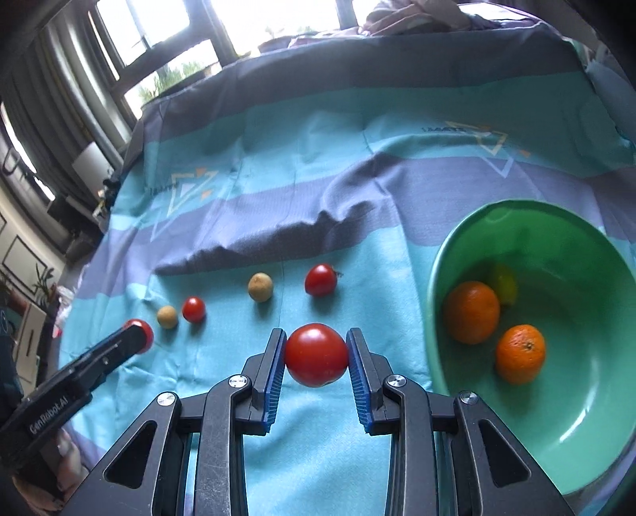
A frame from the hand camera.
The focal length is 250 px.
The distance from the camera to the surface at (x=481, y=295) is 5.6 in.
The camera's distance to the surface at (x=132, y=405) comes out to 6.9 in.
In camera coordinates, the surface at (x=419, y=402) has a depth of 2.6 in.
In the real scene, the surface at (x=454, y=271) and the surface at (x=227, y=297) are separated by 8.6 in, point to point.
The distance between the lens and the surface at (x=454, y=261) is 5.8 in.
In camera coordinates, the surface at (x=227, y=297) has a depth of 10.0 in.
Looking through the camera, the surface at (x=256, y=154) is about 16.7 in away.
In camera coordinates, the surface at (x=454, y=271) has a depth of 6.1 in.
